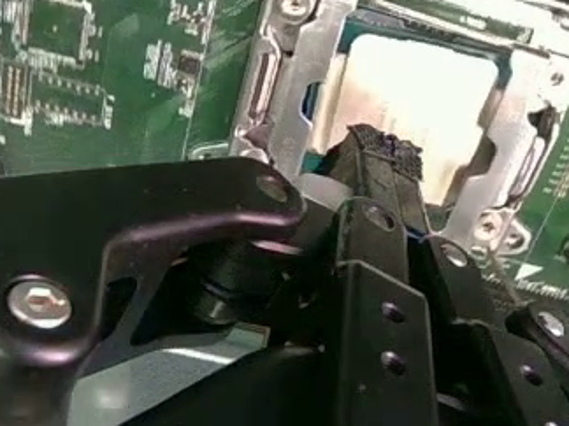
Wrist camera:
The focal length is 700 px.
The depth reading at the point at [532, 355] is 99 mm.
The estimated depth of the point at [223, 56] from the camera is 184 mm.
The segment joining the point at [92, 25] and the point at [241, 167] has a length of 91 mm.
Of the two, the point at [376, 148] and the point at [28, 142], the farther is the point at [28, 142].
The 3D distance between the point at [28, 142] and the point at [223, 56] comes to 62 mm.
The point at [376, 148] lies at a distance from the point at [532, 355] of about 66 mm.
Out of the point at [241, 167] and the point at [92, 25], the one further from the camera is the point at [92, 25].
